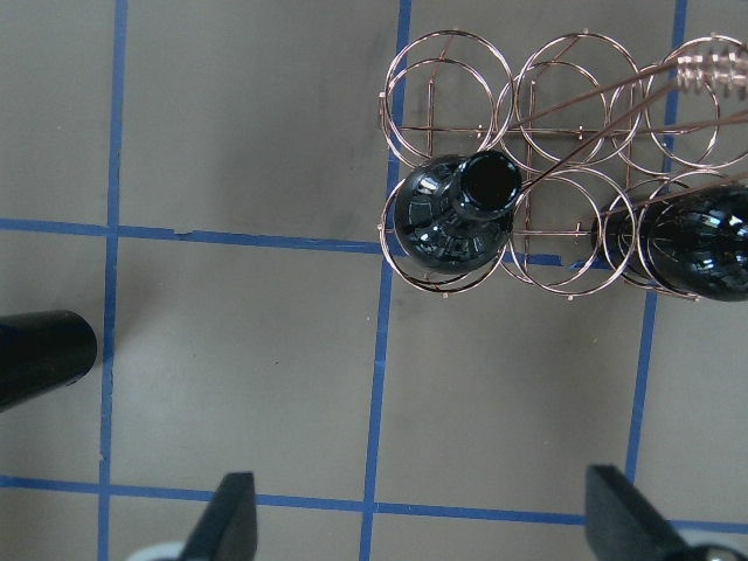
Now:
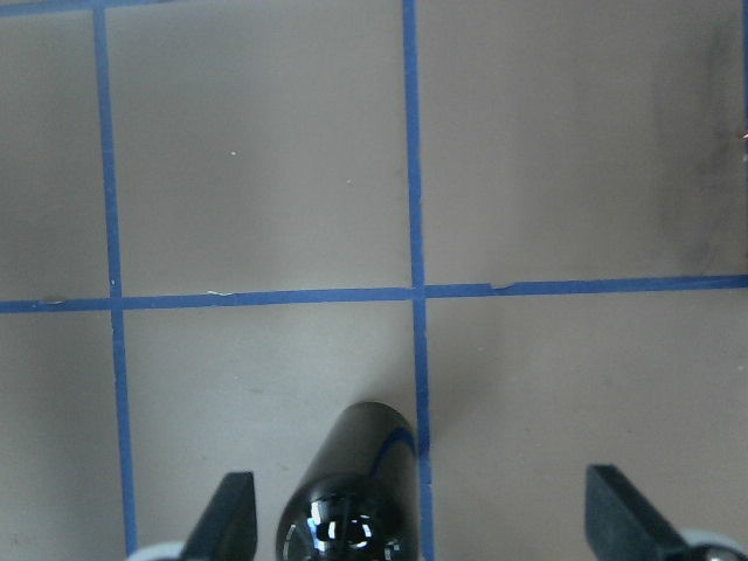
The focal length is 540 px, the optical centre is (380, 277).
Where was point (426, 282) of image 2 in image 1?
[119, 222]
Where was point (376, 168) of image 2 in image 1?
[83, 118]
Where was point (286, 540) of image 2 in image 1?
out of view
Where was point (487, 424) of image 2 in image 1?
[162, 348]
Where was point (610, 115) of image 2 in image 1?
[283, 97]
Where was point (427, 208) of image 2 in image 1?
[124, 158]
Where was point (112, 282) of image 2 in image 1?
out of view
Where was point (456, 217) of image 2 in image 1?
[148, 169]
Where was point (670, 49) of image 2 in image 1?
[336, 48]
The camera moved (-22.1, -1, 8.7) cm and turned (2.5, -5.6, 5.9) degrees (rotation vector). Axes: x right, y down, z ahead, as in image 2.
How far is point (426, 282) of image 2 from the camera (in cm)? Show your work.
In image 1: (119, 222)
Lens distortion: small
Corrected for the turn = (119, 222) rotated by (-2.5, 5.6, -5.9) degrees = (179, 271)
Parallax in x = 179 - 426 = -247 px
Pixels from centre = 179 - 380 = -201 px
Depth = (focal length * move right - pixels from centre * move ahead) / parallax = (540 * (-22.1) - (-201) * 8.7) / (-247) = (-11934 - (-1748.7)) / (-247) = -10185.3 / (-247) = 41.2 cm
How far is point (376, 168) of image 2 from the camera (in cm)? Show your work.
In image 1: (83, 118)
Lens distortion: small
Corrected for the turn = (83, 118) rotated by (-2.5, 5.6, -5.9) degrees = (139, 177)
Parallax in x = 139 - 376 = -237 px
Pixels from centre = 139 - 380 = -241 px
Depth = (focal length * move right - pixels from centre * move ahead) / parallax = (540 * (-22.1) - (-241) * 8.7) / (-237) = (-11934 - (-2096.7)) / (-237) = -9837.3 / (-237) = 41.5 cm
